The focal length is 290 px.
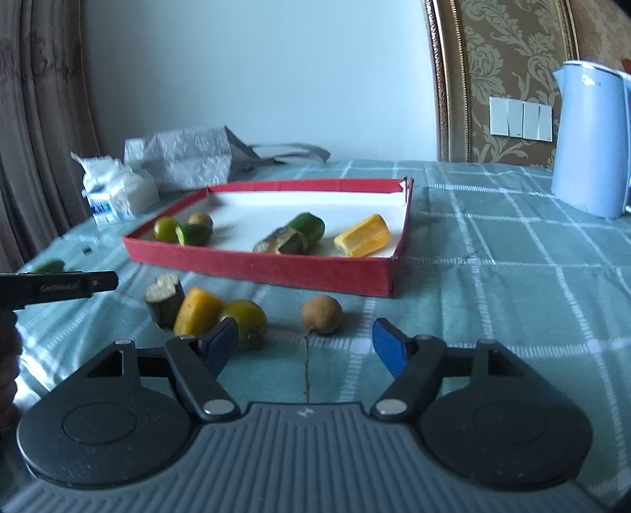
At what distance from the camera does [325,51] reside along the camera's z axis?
0.628 metres

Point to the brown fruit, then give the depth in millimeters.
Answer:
[322, 314], 187 millimeters

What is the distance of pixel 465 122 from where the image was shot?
54.1 cm

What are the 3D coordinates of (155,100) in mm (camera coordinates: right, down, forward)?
(-521, -525, 824)

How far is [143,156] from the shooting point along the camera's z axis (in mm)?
554

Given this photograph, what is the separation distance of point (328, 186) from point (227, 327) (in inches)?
12.04

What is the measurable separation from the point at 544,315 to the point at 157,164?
2.236 feet

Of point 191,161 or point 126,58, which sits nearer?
point 191,161

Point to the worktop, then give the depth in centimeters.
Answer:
[493,283], 20.6 centimeters

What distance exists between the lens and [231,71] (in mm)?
718

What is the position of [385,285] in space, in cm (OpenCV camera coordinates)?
(5.8, 2.4, 20.8)

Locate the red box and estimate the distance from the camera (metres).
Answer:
[260, 272], 0.244 metres

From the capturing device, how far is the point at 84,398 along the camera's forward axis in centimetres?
4.8

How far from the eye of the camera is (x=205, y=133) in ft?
1.706

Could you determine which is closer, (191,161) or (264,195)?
(264,195)

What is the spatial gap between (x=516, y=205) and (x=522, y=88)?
392mm

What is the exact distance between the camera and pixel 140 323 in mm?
226

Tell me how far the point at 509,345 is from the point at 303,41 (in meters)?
0.788

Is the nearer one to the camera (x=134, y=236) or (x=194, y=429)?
(x=194, y=429)

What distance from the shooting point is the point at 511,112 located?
0.487 metres
